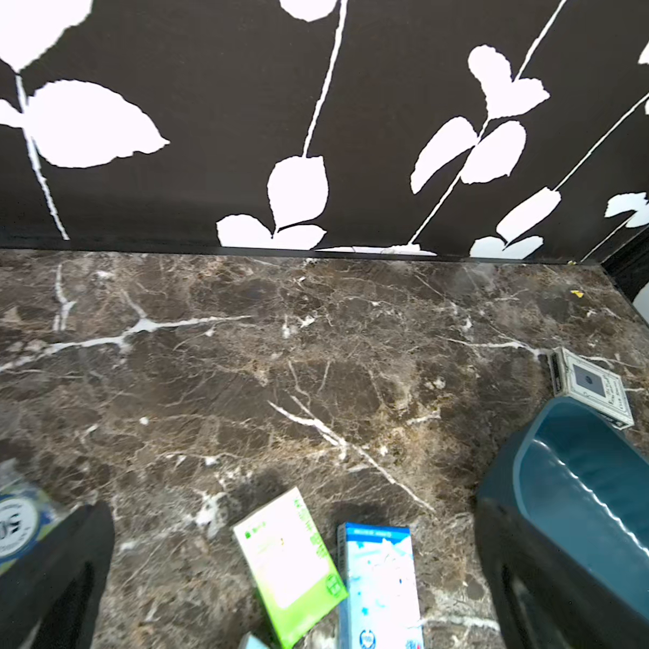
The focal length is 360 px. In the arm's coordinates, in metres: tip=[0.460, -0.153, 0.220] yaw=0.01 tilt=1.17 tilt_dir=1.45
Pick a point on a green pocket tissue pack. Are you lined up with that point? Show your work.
Green pocket tissue pack: pixel (300, 587)
Going straight down, the gripper lands at: (216, 587)
Error right in the image ~ 0.051 m
Error up in the image ~ -0.001 m
Image right, in the arm's axes = (cos(yaw), sin(yaw)) = (cos(0.01), sin(0.01)) = (1.000, 0.010)
Image up, in the arm's axes = (-sin(yaw), cos(yaw)) = (-0.010, 1.000)
Move = error right * image right + error up * image up = 0.051 * (1.000, 0.010) + (-0.001) * (-0.010, 1.000) = (0.051, 0.000) m
New position = tip + move = (0.460, -0.153) + (0.051, 0.000) = (0.511, -0.153) m
Length of the move = sqrt(0.051**2 + 0.000**2) = 0.051 m
Lined up (within 0.02 m)? 0.051 >= 0.02, so no
